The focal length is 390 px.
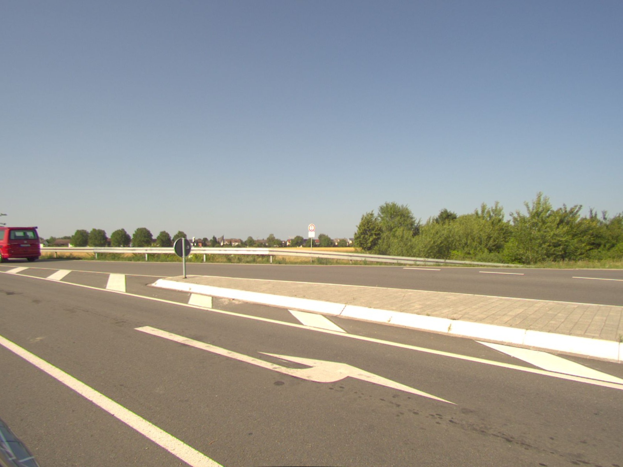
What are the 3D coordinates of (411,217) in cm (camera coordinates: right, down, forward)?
(1757, -279, 6868)

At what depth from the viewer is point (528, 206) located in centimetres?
3159

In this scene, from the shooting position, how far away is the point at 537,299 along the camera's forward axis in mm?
8885

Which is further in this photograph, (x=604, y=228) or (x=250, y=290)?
(x=604, y=228)

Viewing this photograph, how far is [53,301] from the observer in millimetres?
8916

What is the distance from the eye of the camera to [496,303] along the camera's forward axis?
7291 mm

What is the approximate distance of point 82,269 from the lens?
1751cm

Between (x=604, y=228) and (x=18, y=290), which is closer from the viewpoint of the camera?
(x=18, y=290)

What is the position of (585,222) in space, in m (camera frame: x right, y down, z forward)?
(23.28, -0.90, 33.58)

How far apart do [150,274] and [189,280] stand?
4.17 metres

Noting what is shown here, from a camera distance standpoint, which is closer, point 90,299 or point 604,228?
point 90,299

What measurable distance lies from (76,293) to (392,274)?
9991mm

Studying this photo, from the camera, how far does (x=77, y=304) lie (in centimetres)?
849

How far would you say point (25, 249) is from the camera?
20.8 metres

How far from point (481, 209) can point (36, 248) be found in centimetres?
3557

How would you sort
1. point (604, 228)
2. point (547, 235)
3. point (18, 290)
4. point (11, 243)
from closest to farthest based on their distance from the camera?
point (18, 290), point (11, 243), point (547, 235), point (604, 228)

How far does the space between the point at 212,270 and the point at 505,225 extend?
3108cm

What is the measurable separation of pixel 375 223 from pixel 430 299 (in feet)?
90.4

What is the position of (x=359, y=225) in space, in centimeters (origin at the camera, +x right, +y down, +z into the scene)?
(432, -66, 3476)

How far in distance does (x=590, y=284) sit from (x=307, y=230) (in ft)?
74.9

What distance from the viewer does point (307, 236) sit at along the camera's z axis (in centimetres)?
3241

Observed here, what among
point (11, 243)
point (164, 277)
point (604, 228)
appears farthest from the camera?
point (604, 228)

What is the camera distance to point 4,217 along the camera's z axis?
37385 millimetres
